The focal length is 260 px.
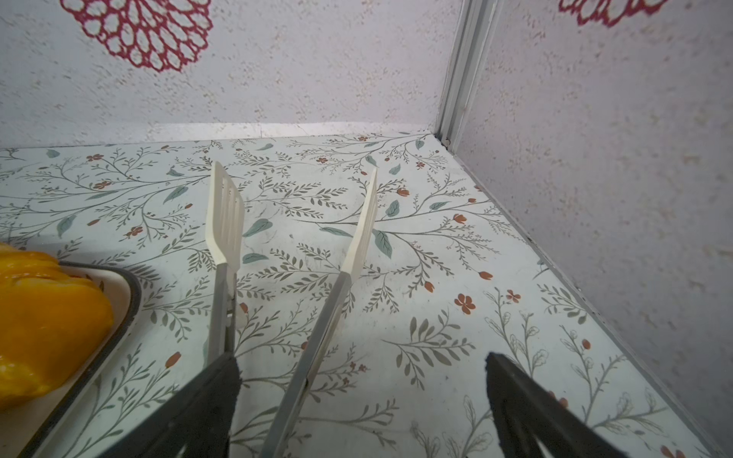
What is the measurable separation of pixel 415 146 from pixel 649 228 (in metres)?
0.282

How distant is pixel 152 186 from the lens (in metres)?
0.306

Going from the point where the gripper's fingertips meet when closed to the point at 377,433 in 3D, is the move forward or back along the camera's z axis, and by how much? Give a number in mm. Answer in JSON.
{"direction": "forward", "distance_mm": 57}

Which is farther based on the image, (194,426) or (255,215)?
(255,215)

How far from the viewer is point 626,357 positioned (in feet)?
0.629

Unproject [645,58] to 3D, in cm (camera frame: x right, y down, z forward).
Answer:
(24.4, -13.3, 22.1)

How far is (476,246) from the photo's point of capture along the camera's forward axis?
265mm

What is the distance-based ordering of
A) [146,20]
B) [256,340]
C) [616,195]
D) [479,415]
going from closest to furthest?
[479,415] < [256,340] < [616,195] < [146,20]

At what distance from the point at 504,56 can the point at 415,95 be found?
149mm

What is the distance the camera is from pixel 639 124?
0.229 meters

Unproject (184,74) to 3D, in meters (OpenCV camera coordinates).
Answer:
(-0.270, -0.210, 0.386)

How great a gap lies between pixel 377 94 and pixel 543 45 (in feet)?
0.806

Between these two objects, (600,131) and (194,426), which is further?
(600,131)

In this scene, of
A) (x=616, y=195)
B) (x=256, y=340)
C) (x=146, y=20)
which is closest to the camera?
(x=256, y=340)

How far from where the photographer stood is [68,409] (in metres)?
0.140

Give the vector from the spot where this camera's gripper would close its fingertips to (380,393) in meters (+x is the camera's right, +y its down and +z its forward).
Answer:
(0.010, 0.052, 0.072)

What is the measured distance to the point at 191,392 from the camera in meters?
0.074

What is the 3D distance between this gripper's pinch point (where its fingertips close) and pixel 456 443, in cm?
10.4

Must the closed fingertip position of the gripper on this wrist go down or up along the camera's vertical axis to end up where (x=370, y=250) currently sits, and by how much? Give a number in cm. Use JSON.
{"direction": "up", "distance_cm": 2.7}

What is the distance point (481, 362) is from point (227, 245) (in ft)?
0.667

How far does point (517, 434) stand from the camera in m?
0.078

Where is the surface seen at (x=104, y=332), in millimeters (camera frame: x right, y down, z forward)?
(-167, 65, 165)

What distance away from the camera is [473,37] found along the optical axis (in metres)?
0.401

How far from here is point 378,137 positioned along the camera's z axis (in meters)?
0.433

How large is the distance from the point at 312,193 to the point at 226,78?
247 mm

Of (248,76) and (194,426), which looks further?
(248,76)

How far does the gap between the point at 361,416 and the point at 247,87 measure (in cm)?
44.6
